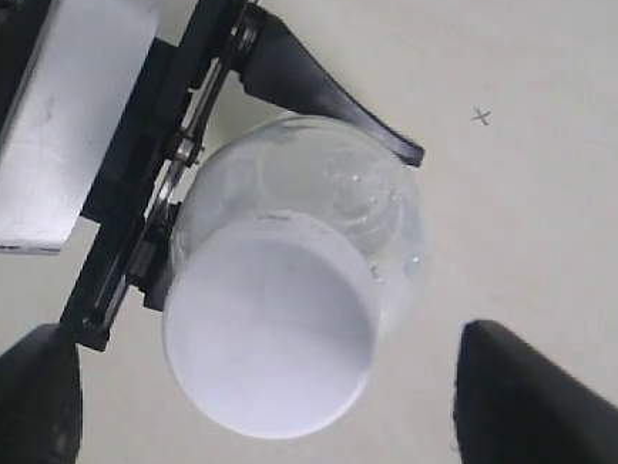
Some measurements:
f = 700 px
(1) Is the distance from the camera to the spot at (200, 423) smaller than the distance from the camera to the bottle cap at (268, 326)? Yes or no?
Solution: No
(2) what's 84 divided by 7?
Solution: 12
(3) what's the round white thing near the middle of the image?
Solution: It's a white cap.
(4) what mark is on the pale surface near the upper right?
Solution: a small dark x
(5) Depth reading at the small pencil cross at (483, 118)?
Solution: It's roughly 340 millimeters from the lens.
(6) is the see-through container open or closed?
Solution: closed
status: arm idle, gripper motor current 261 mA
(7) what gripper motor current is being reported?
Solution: The gripper motor current is 261 mA.
